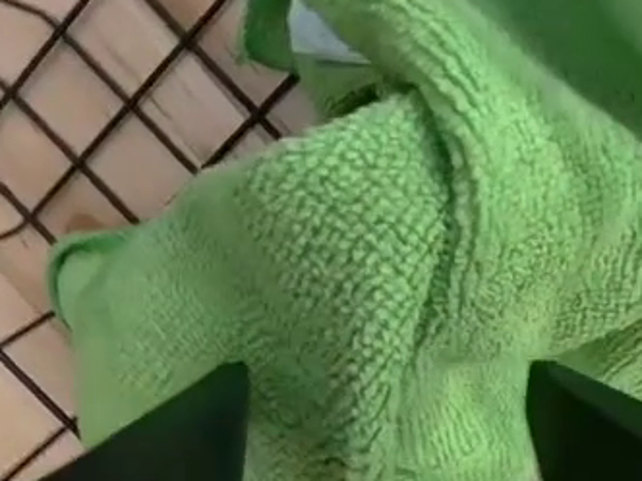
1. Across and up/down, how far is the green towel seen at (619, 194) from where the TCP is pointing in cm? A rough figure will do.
4 right, then 3 up
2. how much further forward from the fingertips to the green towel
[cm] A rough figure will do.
1
